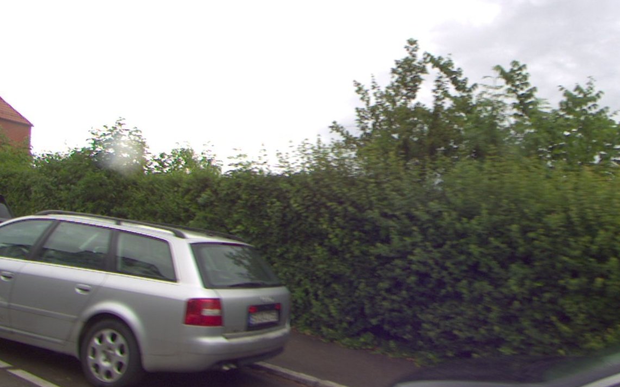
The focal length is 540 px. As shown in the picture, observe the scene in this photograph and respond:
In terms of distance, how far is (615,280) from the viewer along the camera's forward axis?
536 cm

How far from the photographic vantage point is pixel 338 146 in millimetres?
8445

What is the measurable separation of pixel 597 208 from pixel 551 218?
509mm

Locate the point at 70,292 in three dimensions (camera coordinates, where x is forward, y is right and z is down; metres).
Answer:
(5.07, -2.11, 0.86)

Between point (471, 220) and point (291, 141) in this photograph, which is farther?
point (291, 141)

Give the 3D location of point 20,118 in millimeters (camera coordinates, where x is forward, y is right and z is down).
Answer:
(56438, -27090, -6597)

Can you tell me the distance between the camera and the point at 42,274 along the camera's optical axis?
17.4 feet

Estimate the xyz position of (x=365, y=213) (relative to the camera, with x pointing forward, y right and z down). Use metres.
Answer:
(7.59, 0.80, 0.27)

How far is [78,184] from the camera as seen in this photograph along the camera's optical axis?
37.9ft

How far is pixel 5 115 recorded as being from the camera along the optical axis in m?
55.4

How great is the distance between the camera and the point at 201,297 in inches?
182

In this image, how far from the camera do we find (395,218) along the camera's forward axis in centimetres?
724

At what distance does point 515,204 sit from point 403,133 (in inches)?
92.6

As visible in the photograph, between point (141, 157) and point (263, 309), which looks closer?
point (263, 309)

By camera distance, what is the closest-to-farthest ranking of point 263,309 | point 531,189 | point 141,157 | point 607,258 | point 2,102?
point 263,309 < point 607,258 < point 531,189 < point 141,157 < point 2,102

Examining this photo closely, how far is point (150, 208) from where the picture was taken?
35.9 feet

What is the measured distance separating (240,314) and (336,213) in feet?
10.4

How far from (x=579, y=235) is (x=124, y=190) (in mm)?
8981

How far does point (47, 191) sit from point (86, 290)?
8960 millimetres

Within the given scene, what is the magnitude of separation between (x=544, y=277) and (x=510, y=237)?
619mm

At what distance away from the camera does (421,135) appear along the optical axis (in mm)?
9005

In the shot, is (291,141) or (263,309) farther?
(291,141)

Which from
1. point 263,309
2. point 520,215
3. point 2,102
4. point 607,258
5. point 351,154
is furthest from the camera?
point 2,102
